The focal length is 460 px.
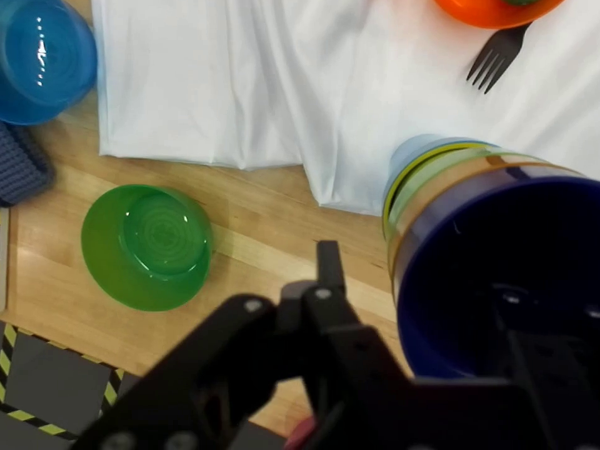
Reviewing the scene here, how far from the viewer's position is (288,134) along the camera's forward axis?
38.6 cm

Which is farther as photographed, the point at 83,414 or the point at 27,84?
the point at 83,414

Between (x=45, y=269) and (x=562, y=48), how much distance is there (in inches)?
20.55

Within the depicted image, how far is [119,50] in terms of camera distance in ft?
1.32

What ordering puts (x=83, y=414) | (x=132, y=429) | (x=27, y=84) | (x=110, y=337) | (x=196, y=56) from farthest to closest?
1. (x=83, y=414)
2. (x=110, y=337)
3. (x=27, y=84)
4. (x=196, y=56)
5. (x=132, y=429)

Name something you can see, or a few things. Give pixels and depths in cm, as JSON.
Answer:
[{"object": "translucent blue bowl", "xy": [24, 63], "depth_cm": 42.3}, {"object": "translucent green bowl", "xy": [152, 246], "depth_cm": 45.7}]

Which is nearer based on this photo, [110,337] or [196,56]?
[196,56]

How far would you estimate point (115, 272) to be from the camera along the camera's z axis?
444mm

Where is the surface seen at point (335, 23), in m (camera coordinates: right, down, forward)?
(0.029, -0.163, 0.371)

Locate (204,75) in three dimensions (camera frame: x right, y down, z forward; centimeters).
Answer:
(-8.3, -13.0, 40.3)

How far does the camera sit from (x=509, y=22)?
32.6 centimetres

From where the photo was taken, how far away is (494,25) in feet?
1.07

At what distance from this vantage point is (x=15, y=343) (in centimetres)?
178.1

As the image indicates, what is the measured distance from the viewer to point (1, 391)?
1.86 m

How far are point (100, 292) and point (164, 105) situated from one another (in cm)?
21.1

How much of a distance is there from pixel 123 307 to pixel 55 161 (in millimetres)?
161

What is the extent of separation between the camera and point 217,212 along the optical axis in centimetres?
43.9

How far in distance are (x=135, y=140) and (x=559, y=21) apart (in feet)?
1.20
